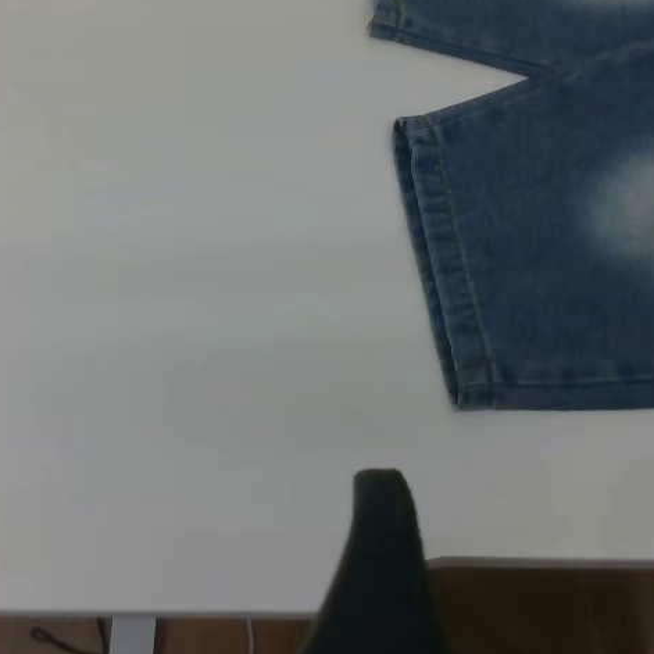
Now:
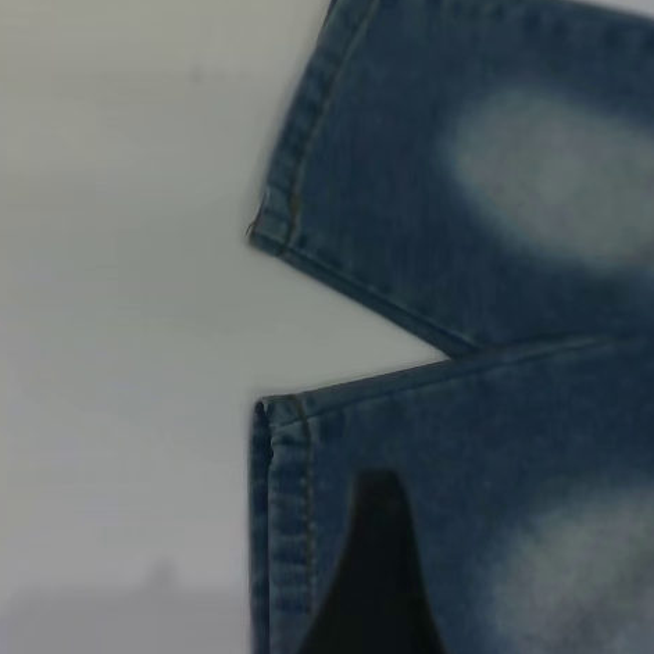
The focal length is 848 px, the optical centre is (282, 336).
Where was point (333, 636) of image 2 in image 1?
on the gripper
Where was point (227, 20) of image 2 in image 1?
out of view
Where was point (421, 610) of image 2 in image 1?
on the gripper
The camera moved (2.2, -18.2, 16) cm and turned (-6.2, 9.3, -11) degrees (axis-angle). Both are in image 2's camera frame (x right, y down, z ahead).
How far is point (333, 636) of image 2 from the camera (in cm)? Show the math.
In image 1: it moves with the camera, so can't triangulate
Depth ≈ 8.5 cm
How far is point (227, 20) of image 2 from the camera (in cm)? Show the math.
In image 1: out of view, so can't triangulate
Depth ≈ 47.4 cm
